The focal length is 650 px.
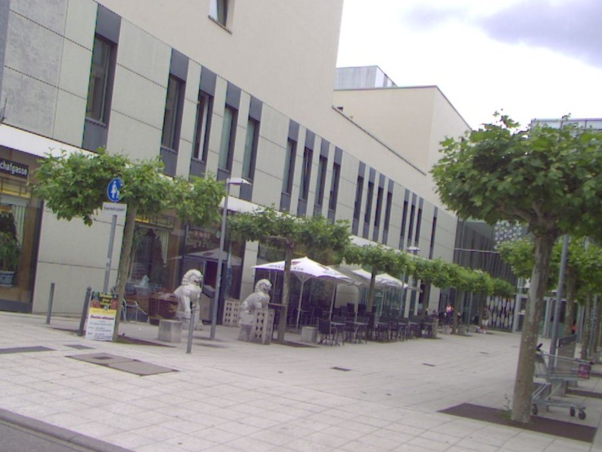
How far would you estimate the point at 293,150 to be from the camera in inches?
1094

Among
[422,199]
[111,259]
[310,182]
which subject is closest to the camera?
[111,259]

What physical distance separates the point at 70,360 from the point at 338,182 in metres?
23.9

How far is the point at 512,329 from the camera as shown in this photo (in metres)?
50.5

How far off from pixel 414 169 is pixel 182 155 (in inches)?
950

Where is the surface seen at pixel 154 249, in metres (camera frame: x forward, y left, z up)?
(21.52, 4.90, -0.75)

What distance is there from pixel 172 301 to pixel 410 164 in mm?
25680

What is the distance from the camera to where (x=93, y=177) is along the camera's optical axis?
1197 cm

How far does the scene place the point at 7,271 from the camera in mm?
15379

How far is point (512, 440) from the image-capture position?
293 inches

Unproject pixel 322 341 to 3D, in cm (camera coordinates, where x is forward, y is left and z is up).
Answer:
(2189, -69, -378)

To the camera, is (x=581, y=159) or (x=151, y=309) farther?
(x=151, y=309)

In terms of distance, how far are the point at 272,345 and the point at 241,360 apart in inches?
214

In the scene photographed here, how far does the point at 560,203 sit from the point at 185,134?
1441cm

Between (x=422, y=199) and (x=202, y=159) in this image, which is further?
(x=422, y=199)

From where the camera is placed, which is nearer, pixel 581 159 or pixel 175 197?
pixel 581 159

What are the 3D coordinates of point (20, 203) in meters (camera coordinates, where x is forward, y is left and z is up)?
(15.93, 7.00, 0.55)

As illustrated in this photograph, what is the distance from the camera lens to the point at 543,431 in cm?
869

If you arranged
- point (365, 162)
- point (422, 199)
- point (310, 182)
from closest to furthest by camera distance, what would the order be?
point (310, 182) → point (365, 162) → point (422, 199)

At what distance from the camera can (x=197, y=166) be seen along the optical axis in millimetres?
21460

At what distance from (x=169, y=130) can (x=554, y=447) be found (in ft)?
59.9

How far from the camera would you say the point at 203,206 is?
13.2 metres

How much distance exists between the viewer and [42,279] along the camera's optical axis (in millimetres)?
15932
